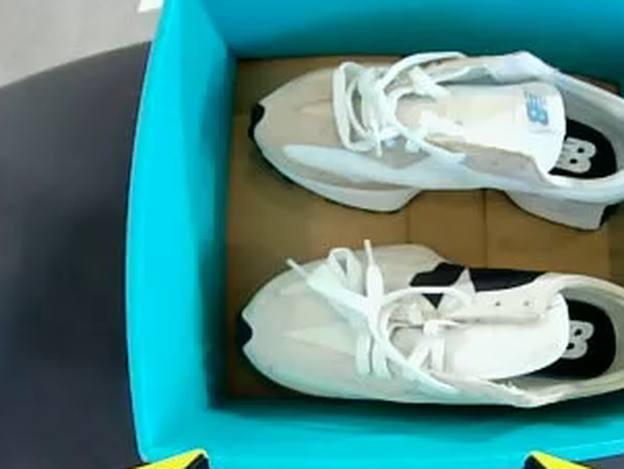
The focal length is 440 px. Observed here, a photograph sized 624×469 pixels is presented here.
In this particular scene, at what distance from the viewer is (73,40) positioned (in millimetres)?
1337

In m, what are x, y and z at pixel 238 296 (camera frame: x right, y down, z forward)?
(-0.059, 0.048, 0.340)

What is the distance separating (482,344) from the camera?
222 millimetres

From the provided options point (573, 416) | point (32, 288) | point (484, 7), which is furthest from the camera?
point (32, 288)

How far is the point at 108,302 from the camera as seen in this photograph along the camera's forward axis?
35.9 centimetres

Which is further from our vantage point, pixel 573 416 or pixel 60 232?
pixel 60 232

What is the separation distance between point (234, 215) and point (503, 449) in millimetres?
259

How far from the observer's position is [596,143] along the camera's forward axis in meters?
0.274

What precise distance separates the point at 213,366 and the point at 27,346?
228 mm

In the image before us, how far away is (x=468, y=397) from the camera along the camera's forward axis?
226 millimetres

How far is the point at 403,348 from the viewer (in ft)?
0.784

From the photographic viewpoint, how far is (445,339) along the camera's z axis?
0.232 metres

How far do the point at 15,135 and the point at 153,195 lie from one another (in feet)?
1.047

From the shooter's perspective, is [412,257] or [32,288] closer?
[412,257]

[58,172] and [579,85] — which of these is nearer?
[579,85]

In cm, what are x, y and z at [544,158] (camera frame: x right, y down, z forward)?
(13.4, -5.0, 22.9)

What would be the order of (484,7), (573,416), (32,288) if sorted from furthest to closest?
(32,288) > (484,7) > (573,416)

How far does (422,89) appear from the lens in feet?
0.815

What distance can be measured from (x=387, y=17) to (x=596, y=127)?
0.576 feet

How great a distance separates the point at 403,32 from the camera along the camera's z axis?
313 millimetres

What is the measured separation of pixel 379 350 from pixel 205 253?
143 millimetres

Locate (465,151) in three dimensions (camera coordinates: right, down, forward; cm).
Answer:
(8.5, -4.8, 23.1)

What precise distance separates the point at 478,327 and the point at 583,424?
0.094m
